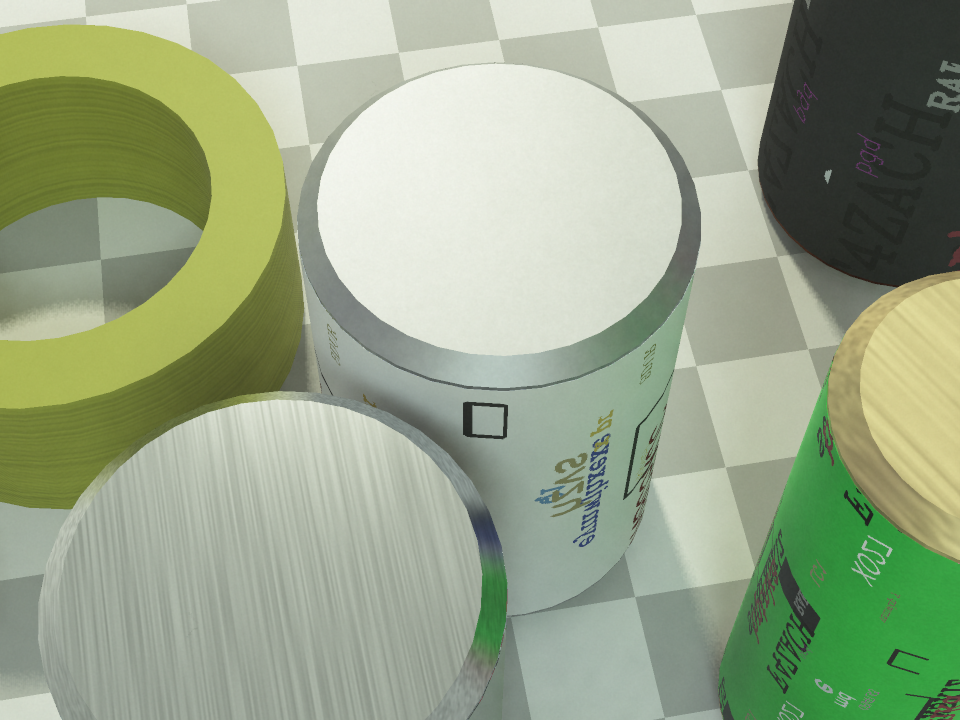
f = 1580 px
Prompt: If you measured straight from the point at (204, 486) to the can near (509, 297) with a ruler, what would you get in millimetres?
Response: About 62 mm, straight-line.

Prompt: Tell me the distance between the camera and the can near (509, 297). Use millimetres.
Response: The can near (509, 297) sits about 275 mm away.

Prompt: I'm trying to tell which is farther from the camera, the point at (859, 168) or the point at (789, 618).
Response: The farther one is the point at (859, 168).

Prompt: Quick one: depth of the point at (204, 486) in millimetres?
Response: The depth is 255 mm.

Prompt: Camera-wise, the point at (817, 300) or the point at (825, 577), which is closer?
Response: Closer: the point at (825, 577)

